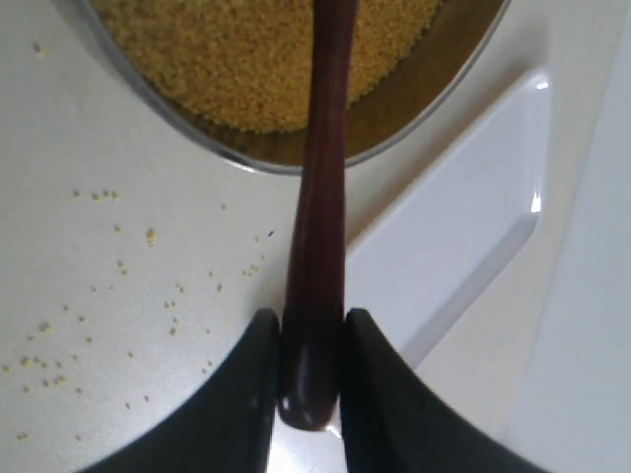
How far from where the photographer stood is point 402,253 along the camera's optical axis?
318 millimetres

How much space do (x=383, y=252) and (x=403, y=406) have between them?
22.6 cm

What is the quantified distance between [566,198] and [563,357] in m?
0.277

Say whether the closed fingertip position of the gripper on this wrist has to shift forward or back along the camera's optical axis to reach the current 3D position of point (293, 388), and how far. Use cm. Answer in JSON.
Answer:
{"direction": "back", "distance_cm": 1.8}

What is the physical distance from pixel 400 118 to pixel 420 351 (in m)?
0.298

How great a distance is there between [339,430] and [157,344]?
0.208m

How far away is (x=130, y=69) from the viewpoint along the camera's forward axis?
86 mm

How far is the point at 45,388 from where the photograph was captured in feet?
0.605

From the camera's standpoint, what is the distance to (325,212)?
0.107m

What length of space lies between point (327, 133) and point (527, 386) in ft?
2.534

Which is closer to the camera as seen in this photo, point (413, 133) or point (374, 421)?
point (374, 421)

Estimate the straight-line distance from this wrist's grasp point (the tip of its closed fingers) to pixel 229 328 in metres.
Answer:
0.127

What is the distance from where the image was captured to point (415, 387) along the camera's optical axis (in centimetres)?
8.3

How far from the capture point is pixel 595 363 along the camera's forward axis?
0.617 m

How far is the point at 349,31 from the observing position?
114 millimetres

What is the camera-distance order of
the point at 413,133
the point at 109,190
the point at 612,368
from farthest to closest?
1. the point at 612,368
2. the point at 413,133
3. the point at 109,190

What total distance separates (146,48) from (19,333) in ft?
0.387

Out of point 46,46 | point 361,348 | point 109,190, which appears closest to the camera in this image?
point 361,348

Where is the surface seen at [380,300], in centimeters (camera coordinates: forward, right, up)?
(32.7, 4.5, -5.7)

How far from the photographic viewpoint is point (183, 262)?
20.0cm

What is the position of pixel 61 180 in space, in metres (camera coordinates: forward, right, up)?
(0.153, -0.078, 0.011)

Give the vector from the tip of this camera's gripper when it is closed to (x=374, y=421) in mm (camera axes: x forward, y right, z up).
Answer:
(-46, 10, 1)

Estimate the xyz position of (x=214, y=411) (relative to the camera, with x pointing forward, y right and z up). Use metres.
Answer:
(0.074, -0.015, -0.030)

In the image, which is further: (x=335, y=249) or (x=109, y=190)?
(x=109, y=190)

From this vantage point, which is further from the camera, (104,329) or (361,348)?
(104,329)

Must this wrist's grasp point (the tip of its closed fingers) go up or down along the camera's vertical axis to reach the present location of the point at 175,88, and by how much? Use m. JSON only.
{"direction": "up", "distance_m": 0.061}

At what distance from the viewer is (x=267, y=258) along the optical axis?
234mm
